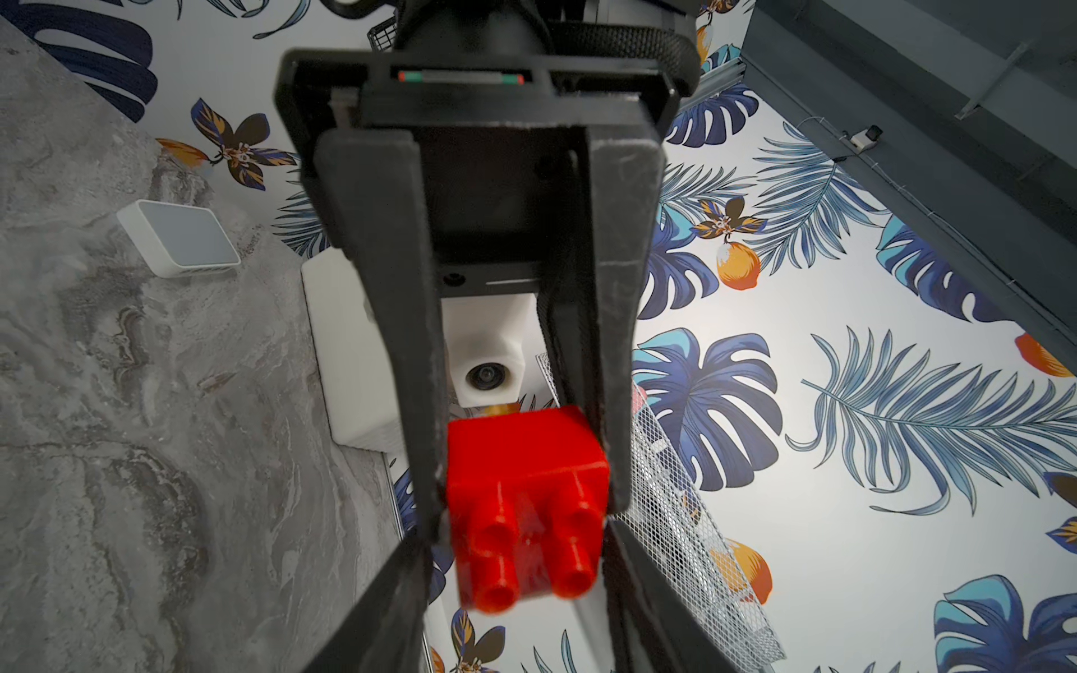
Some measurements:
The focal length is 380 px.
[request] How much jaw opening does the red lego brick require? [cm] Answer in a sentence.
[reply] The width across the red lego brick works out to 3.3 cm.
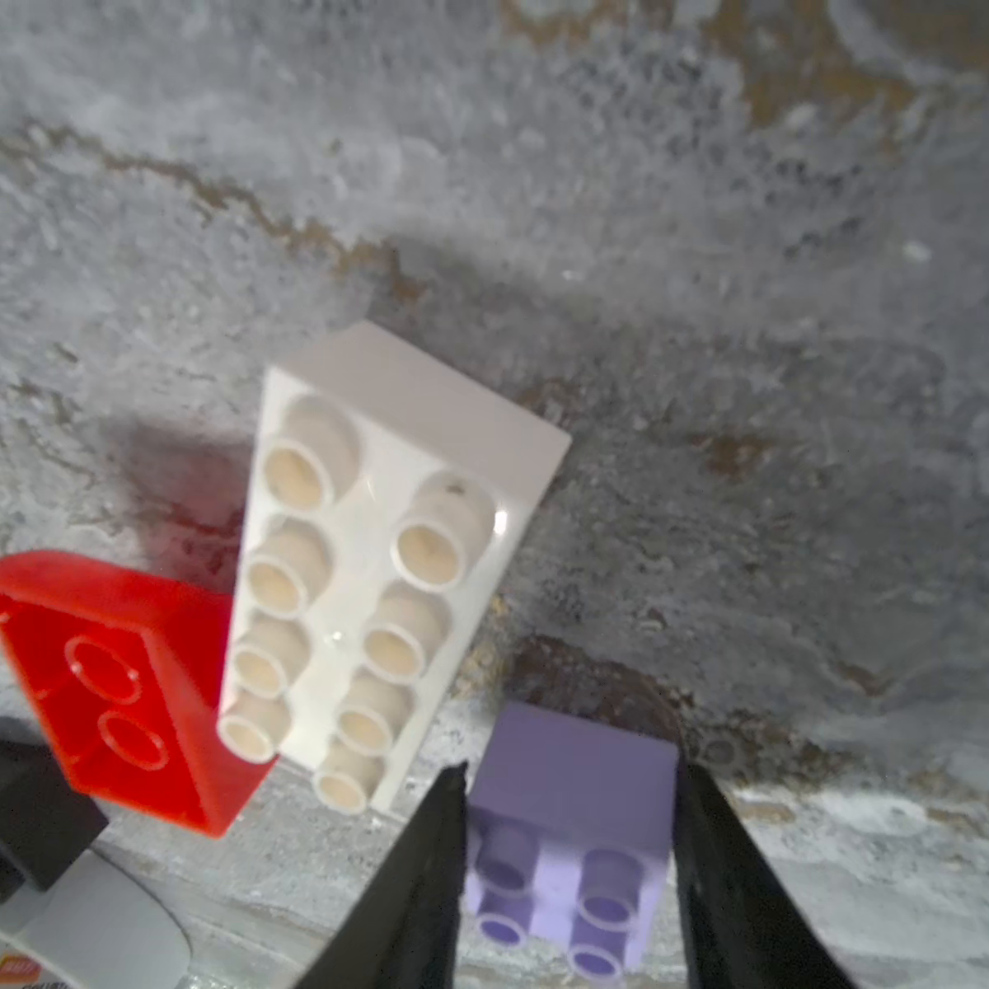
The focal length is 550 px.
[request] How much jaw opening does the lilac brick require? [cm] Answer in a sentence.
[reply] The width across the lilac brick works out to 3.0 cm.
